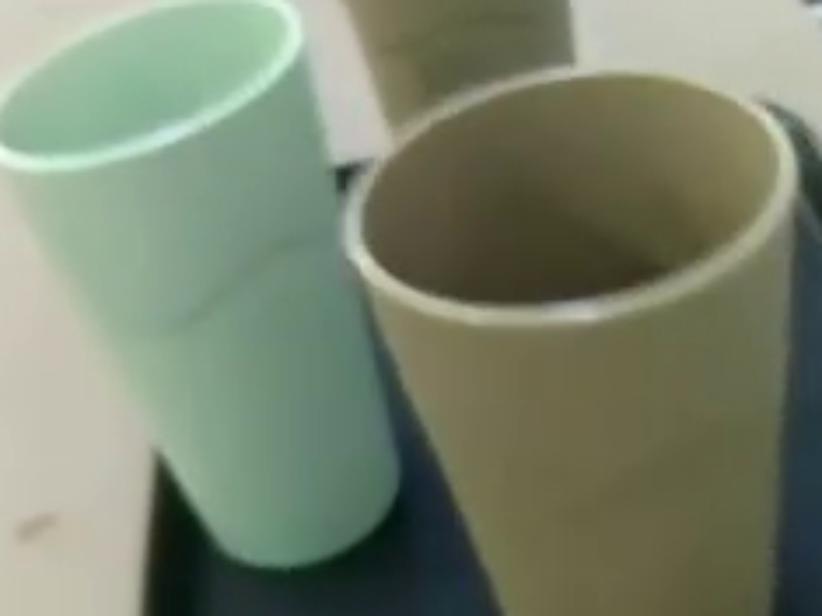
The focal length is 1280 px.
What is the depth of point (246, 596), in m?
0.38
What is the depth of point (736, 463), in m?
0.25
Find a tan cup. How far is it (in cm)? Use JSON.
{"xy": [571, 243], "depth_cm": 28.9}
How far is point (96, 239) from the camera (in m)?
0.29
